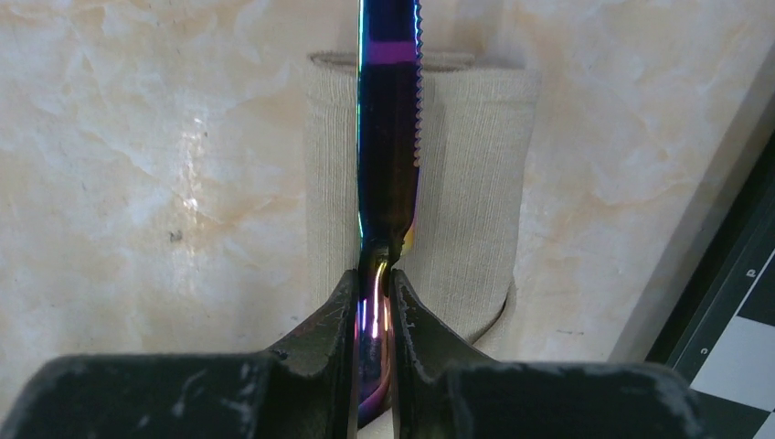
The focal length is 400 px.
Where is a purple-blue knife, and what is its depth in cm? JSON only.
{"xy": [388, 138], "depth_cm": 13.0}
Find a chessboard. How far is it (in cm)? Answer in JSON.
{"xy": [740, 330], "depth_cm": 15.3}
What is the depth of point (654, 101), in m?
0.15
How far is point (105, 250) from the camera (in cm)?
18.4
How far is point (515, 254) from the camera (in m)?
0.16
